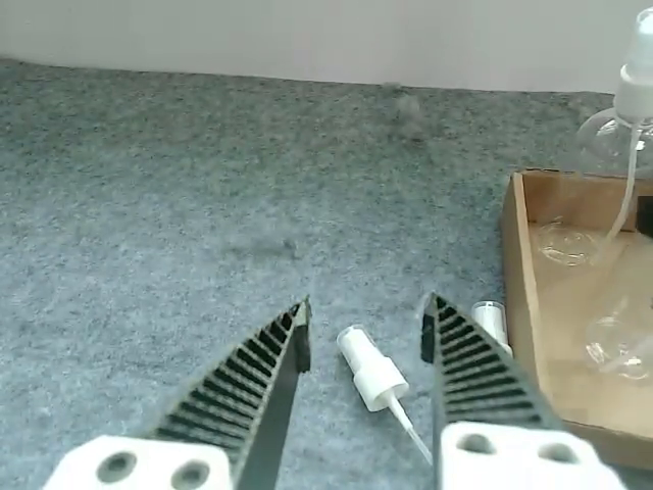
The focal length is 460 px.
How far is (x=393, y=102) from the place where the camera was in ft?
1.292

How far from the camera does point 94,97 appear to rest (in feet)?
1.338

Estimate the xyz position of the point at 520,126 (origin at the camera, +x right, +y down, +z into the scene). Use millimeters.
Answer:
(154, -94, 368)

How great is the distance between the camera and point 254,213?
12.43 inches

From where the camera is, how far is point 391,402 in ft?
0.718

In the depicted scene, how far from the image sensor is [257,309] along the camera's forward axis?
26.7cm

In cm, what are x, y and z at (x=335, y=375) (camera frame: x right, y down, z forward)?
(0.4, 6.8, 24.0)

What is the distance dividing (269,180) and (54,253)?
148 mm

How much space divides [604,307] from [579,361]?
0.134ft

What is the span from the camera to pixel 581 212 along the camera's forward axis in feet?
0.919

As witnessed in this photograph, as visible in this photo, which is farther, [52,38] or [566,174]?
[52,38]

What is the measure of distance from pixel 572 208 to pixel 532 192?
0.025 metres

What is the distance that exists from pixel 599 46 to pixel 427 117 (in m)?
0.142

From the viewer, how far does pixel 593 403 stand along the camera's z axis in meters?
0.225

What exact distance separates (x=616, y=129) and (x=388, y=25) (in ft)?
0.716

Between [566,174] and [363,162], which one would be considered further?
[363,162]

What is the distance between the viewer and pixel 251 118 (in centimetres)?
38.5

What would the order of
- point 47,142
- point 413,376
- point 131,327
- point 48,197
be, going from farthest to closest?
point 47,142, point 48,197, point 131,327, point 413,376

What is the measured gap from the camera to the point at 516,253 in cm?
24.9

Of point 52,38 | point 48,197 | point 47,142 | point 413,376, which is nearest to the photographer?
point 413,376

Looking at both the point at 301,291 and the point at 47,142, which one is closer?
the point at 301,291

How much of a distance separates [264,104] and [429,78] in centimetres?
14.4

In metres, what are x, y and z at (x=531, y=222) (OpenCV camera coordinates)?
(0.131, -0.015, 0.297)
